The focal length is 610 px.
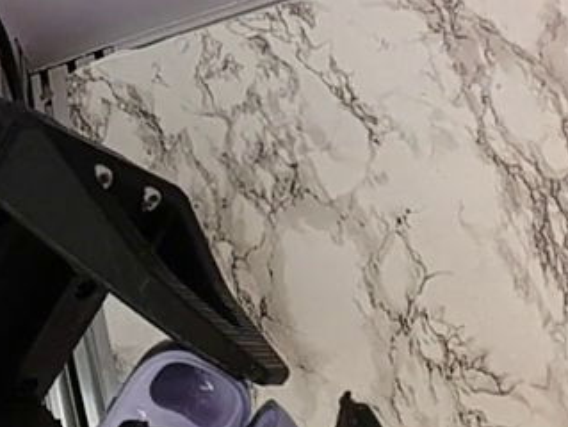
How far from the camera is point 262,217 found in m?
0.442

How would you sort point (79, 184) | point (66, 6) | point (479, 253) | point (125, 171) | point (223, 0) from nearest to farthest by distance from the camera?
point (79, 184) → point (125, 171) → point (479, 253) → point (66, 6) → point (223, 0)

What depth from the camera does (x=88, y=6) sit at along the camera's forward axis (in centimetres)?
56.4

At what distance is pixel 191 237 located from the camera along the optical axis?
16.4 cm

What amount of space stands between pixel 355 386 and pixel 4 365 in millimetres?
245

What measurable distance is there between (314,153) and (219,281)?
1.045ft

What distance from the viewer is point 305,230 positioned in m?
0.434

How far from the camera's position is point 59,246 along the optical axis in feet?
0.427

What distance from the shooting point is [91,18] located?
0.577 meters

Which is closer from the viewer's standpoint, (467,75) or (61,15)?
(467,75)

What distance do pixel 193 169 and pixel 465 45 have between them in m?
0.260

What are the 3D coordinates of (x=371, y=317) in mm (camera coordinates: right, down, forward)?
(57, 68, 398)

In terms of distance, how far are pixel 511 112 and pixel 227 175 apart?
0.233m

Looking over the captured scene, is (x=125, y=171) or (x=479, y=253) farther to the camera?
(x=479, y=253)

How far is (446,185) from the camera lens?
1.453 feet

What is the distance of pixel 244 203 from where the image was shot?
0.450m

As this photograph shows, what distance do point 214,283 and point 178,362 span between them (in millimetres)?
30

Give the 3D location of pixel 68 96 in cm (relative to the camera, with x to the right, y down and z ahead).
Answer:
(-19.3, -10.3, 52.1)

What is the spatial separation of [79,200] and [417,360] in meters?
0.298

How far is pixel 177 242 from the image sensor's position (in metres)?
0.164

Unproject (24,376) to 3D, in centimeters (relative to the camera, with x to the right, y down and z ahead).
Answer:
(-8.2, 5.4, 18.2)

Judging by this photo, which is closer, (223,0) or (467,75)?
(467,75)

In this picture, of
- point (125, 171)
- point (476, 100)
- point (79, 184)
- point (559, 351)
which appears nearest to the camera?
point (79, 184)
